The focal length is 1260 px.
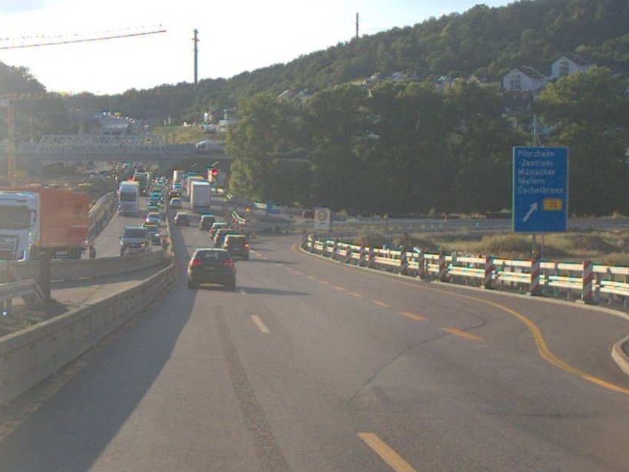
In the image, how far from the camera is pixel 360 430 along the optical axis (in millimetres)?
11221

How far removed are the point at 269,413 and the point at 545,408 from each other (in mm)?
2945

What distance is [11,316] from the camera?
26.9 metres

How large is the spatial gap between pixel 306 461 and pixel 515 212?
123 feet

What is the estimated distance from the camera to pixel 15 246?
6377 cm

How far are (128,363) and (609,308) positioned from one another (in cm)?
2190

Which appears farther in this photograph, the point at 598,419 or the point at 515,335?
the point at 515,335

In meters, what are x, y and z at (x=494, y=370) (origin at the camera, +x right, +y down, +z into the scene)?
(2.43, 1.74, 17.30)

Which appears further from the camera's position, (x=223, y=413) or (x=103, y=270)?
(x=103, y=270)

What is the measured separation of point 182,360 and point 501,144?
30.7 meters

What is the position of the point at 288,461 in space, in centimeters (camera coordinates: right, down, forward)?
(-20, 162, 945)

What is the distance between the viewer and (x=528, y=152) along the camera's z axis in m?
46.6

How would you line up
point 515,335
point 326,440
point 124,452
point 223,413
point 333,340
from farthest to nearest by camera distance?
1. point 515,335
2. point 333,340
3. point 223,413
4. point 326,440
5. point 124,452

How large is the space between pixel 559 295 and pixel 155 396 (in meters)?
31.1

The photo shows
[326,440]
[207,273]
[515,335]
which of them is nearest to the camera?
[326,440]

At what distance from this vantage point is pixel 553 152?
153 feet

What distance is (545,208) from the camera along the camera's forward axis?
153ft

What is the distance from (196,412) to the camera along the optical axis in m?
12.1

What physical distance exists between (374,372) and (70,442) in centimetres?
698

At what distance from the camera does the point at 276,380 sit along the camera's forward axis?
50.2ft

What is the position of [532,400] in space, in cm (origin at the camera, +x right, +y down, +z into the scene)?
(234, 169, 1375)

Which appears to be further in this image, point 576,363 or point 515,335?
point 515,335

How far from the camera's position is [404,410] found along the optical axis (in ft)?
42.1
